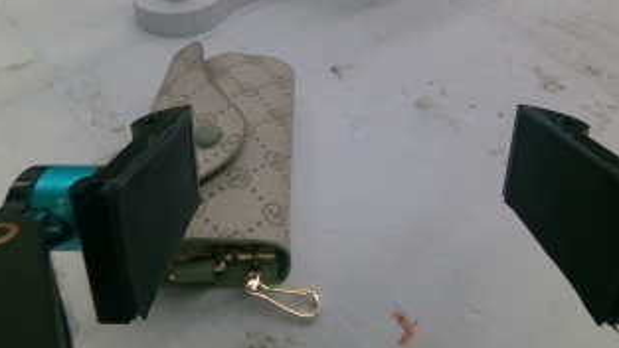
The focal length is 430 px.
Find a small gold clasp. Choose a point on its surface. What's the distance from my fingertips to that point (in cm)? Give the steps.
Where the fingertips would meet: pixel (353, 150), depth ≈ 11.2 cm
Small gold clasp: pixel (254, 285), depth ≈ 14.3 cm
Ahead = object depth − fingertip depth = 14.3 − 11.2 = 3.1 cm
Right of the fingertips ≈ -3.0 cm
Down from the fingertips ≈ 4.7 cm
Straight-line distance = √(ahead² + right² + down²) = √(3.1² + (-3.0)² + 4.7²) = 6.4 cm
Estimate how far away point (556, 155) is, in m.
0.09
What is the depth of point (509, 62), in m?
0.25
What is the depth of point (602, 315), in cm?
7.4
